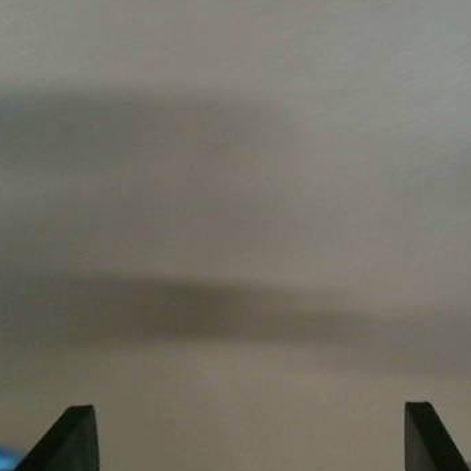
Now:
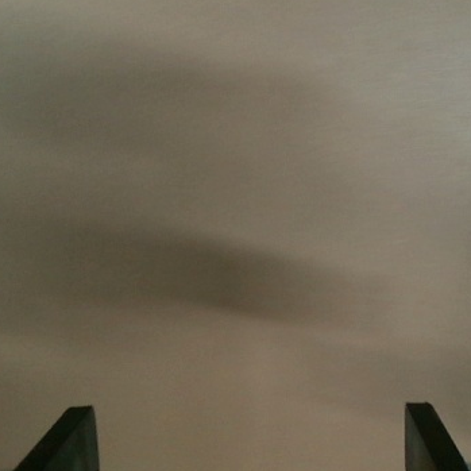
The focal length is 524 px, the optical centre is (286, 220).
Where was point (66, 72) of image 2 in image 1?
[187, 170]
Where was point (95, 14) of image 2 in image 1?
[207, 111]
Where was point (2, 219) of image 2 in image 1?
[142, 319]
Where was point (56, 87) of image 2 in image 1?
[178, 185]
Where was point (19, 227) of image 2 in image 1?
[160, 323]
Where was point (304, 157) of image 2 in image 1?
[422, 206]
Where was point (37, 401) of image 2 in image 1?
out of view
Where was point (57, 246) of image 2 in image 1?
[198, 334]
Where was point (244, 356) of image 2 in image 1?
[391, 401]
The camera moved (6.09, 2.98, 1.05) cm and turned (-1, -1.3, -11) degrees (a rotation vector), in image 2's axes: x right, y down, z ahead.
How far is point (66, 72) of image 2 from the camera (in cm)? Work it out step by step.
In image 1: (187, 170)
Lens distortion: small
Corrected for the turn = (187, 170) rotated by (1, 1.3, 11) degrees = (211, 144)
Shift in x = 211 − 66 = 145 px
Pixels from centre = 211 − 286 = -75 px
Depth = (focal length × move right − pixels from centre × move ahead) / shift = (524 × 6.09 − (-75) × 1.05) / 145 = (3191.16 − (-78.75)) / 145 = 3269.91 / 145 = 22.6 cm
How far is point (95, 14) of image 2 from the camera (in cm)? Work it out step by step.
In image 1: (207, 111)
Lens distortion: small
Corrected for the turn = (207, 111) rotated by (1, 1.3, 11) degrees = (242, 90)
Shift in x = 242 − 95 = 147 px
Pixels from centre = 242 − 286 = -44 px
Depth = (focal length × move right − pixels from centre × move ahead) / shift = (524 × 6.09 − (-44) × 1.05) / 147 = (3191.16 − (-46.2)) / 147 = 3237.36 / 147 = 22.0 cm
